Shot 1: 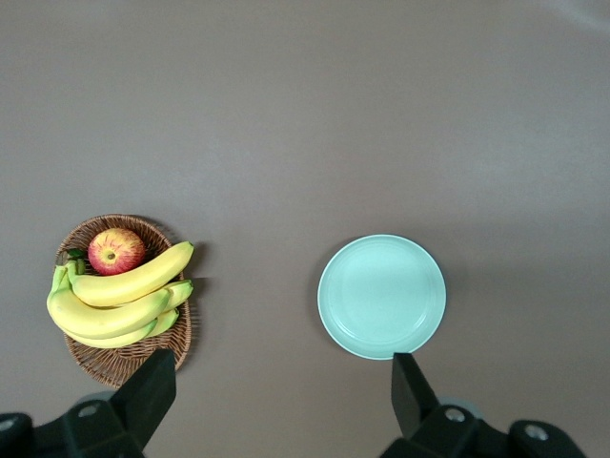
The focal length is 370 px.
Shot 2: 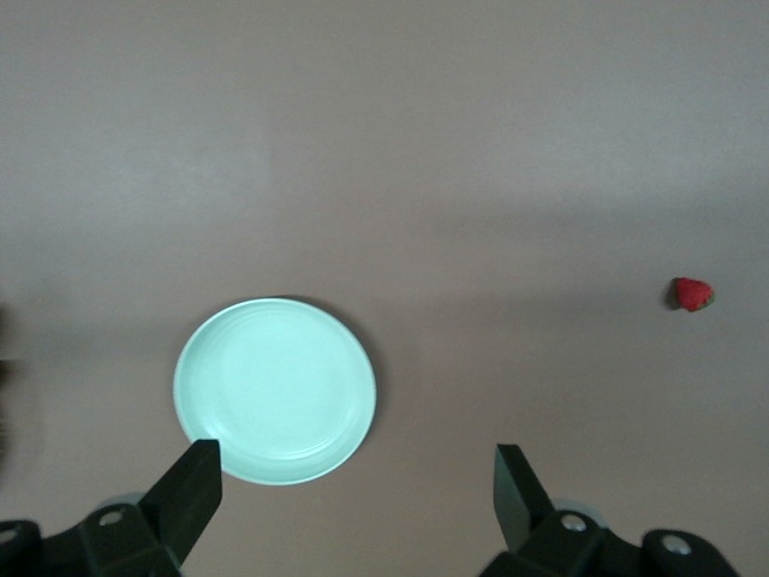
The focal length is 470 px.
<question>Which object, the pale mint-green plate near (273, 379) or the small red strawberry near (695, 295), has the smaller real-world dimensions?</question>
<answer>the small red strawberry</answer>
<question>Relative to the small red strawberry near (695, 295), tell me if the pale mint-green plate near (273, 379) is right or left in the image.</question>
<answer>left</answer>
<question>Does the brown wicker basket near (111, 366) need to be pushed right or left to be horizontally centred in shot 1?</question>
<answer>right</answer>
